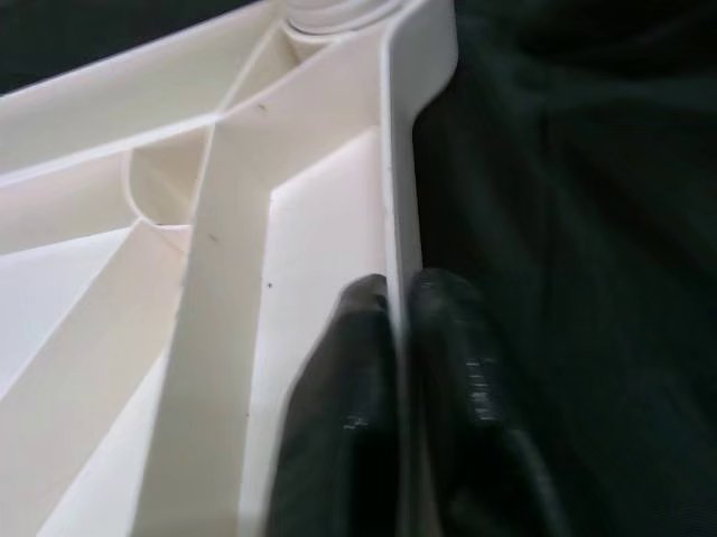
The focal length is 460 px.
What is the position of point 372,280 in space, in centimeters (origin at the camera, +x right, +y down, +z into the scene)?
(0.2, 0.3, 9.8)

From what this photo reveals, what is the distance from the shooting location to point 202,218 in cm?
13.3

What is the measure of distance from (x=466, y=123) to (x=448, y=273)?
0.209 feet

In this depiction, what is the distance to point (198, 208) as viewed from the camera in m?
0.135

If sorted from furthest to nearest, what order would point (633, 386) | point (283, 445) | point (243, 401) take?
point (243, 401), point (633, 386), point (283, 445)

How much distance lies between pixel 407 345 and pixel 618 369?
0.048m

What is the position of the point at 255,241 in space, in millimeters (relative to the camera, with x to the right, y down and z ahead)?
(-32, -8, 141)

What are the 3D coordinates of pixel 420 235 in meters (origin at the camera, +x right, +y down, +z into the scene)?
(0.015, -0.008, 0.118)

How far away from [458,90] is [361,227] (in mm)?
54

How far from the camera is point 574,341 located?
0.096 m

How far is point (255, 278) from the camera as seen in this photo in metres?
0.141

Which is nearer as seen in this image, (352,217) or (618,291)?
(618,291)

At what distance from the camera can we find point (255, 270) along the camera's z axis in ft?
0.461

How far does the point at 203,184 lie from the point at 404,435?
0.098 meters

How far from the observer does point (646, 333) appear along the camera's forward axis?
93 millimetres

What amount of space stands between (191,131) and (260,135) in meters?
0.030

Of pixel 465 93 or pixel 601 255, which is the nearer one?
pixel 601 255

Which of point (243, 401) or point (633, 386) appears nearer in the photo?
point (633, 386)

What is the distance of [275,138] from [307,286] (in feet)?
0.162

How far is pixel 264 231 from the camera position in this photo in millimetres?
144

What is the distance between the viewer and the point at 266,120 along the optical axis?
14.7 centimetres

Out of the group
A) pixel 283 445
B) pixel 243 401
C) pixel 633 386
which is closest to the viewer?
pixel 283 445

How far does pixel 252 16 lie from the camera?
152mm
